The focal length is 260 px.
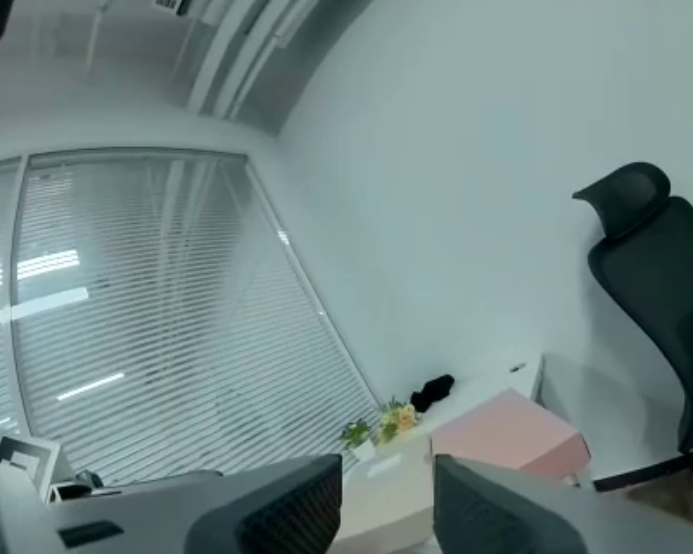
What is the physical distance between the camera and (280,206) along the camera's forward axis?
1393mm

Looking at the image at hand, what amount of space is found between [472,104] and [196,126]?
1452 mm

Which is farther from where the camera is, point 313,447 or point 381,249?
point 381,249

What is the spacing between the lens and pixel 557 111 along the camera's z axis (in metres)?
0.689

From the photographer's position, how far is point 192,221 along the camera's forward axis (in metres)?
1.076

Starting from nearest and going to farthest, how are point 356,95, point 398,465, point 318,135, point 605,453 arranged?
point 398,465, point 605,453, point 356,95, point 318,135

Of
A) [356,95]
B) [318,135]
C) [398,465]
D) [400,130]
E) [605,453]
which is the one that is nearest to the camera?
[398,465]

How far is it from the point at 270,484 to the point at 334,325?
106.4 centimetres

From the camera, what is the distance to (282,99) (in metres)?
1.737

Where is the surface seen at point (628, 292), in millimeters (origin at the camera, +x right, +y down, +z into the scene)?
(611, 3, 384)

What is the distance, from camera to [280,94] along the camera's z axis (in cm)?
173.5

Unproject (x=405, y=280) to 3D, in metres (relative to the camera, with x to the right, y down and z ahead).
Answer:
(0.270, 0.012, 1.192)

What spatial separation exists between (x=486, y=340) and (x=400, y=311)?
429 millimetres

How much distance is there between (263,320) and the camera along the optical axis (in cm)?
100.1

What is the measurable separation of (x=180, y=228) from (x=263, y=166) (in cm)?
69.5

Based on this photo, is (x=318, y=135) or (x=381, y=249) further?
(x=318, y=135)

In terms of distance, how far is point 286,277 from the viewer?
1202mm

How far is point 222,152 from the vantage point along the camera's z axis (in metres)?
1.385

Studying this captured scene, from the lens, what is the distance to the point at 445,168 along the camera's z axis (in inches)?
39.98

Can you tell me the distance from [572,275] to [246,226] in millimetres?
1361

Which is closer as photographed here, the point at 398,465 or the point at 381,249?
the point at 398,465

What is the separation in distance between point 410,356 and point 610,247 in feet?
3.120

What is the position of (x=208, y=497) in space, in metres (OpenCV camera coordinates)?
(-0.044, 0.063, 0.058)
